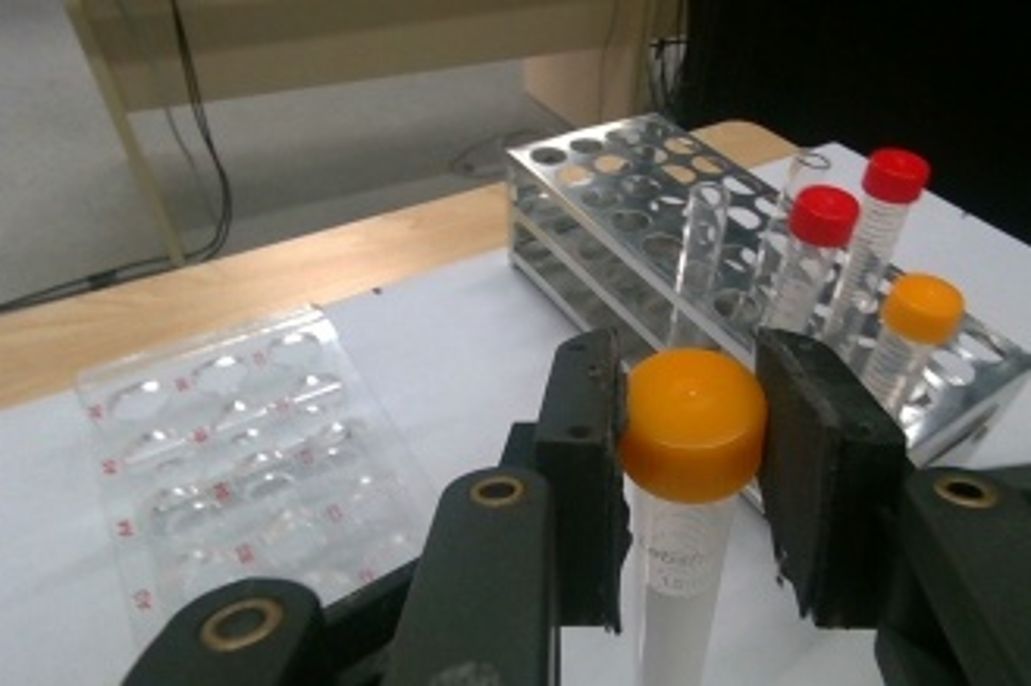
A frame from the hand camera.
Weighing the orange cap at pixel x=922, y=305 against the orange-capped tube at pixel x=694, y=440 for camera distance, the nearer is the orange-capped tube.
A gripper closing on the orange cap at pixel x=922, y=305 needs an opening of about 2.0 cm.
